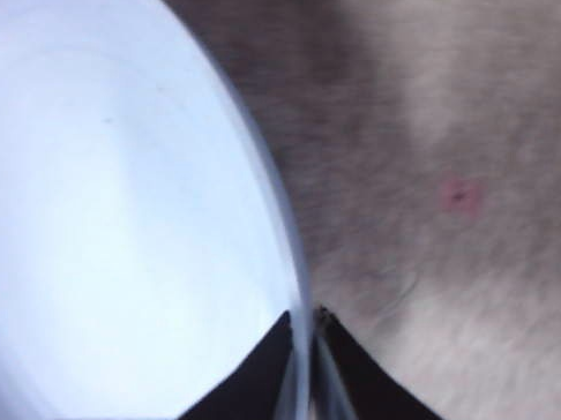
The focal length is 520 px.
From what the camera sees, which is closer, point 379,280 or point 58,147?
point 379,280

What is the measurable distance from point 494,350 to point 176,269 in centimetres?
9.8

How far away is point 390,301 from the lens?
146 millimetres

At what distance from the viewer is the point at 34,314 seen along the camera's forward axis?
0.671 feet

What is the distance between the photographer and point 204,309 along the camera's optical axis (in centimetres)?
16.5

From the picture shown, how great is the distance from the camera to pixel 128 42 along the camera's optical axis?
0.152m

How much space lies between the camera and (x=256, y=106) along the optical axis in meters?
0.151

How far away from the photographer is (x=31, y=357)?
210mm

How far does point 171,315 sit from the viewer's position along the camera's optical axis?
0.173 metres

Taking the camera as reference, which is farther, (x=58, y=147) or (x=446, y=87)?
(x=58, y=147)

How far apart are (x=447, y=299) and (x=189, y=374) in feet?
0.290

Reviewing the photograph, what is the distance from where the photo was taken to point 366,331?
15.2cm

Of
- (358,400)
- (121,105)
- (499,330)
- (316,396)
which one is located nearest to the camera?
(358,400)

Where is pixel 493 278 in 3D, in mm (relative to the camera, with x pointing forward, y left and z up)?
(131, -55, -18)

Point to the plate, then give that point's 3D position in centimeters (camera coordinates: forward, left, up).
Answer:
[83,216], at (18.2, 6.7, -0.2)

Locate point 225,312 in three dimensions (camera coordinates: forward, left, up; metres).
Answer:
(0.161, 0.017, -0.032)

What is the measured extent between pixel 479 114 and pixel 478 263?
0.038 metres

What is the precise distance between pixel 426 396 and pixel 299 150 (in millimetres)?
80
